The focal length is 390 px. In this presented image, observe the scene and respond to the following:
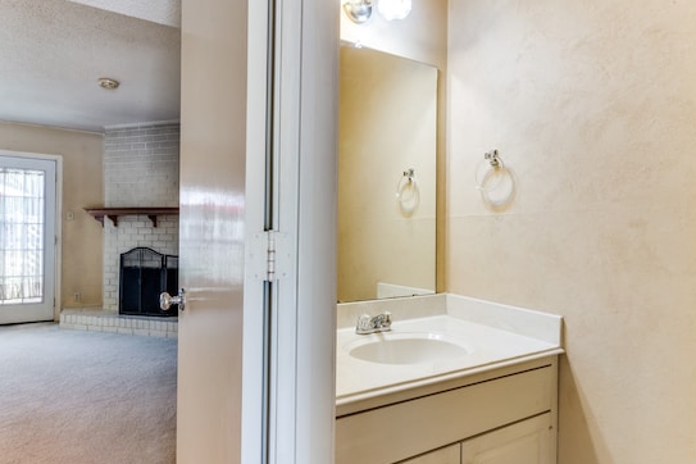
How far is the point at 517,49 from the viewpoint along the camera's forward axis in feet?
5.02

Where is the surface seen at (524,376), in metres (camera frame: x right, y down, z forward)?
(0.58, 0.47, 1.28)

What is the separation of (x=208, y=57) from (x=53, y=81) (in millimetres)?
3445

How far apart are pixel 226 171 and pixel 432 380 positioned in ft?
2.49

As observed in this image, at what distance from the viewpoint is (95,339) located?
4188mm

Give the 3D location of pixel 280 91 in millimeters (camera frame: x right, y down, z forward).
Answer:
(-116, -241, 684)

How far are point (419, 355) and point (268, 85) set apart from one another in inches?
46.4

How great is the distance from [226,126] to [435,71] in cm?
130

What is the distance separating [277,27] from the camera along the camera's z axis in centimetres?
69

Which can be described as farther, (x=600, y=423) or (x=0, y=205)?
(x=0, y=205)

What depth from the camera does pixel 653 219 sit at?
1.14m

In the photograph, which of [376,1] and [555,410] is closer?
[555,410]

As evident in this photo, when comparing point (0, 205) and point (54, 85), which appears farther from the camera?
point (0, 205)

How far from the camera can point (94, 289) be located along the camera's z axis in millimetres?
5061

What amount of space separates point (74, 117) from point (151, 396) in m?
3.45

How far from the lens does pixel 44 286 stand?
4.84 metres

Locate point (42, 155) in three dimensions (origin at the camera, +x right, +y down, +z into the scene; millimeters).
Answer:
(-3698, -924, 4842)

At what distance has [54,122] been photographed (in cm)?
472

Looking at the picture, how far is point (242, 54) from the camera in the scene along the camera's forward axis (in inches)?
28.6

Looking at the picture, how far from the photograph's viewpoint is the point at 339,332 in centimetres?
153

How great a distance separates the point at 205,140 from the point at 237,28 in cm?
33

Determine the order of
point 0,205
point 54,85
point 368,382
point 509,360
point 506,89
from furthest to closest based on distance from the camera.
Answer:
point 0,205 → point 54,85 → point 506,89 → point 509,360 → point 368,382

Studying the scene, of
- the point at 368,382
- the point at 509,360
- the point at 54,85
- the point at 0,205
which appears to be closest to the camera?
the point at 368,382
